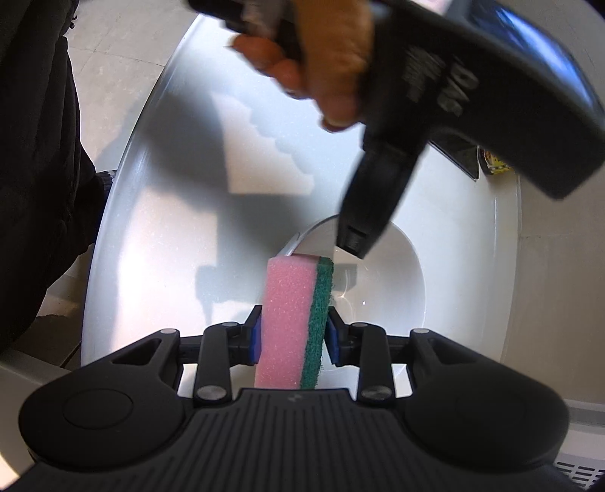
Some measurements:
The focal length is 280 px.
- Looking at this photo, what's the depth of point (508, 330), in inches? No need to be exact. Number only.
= 15
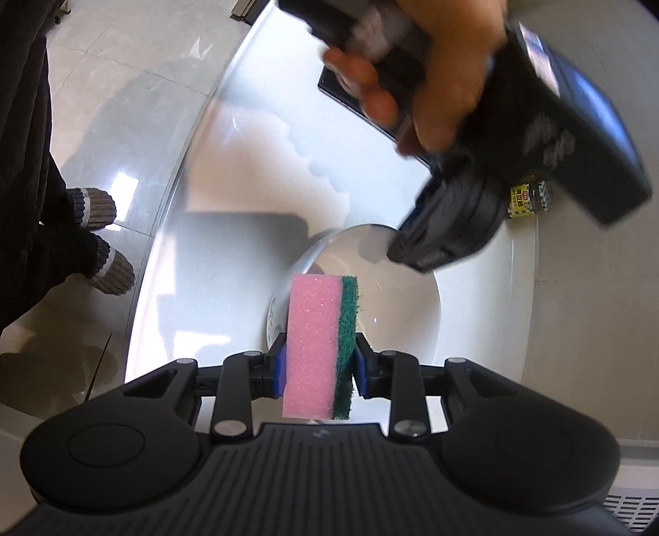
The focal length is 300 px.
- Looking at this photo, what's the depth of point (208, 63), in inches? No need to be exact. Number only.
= 38
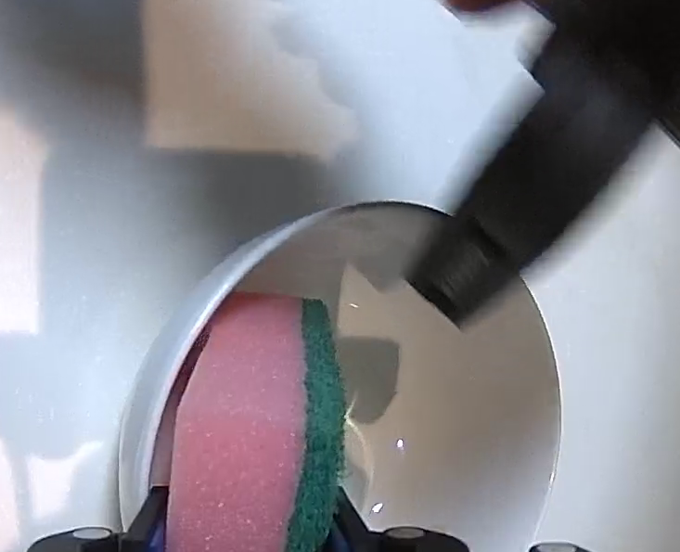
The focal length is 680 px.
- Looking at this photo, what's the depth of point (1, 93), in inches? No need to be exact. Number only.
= 8
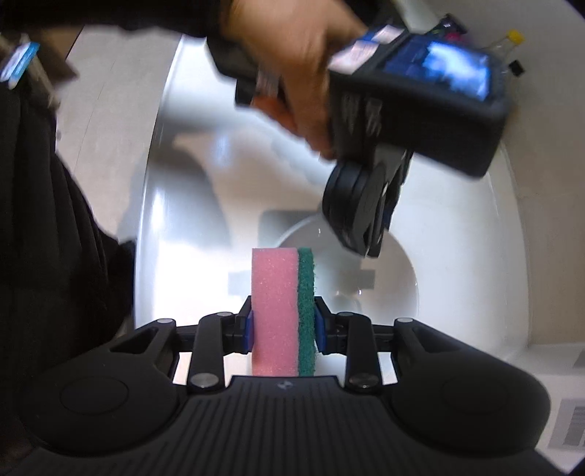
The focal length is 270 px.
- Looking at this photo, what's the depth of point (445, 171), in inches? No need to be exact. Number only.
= 15
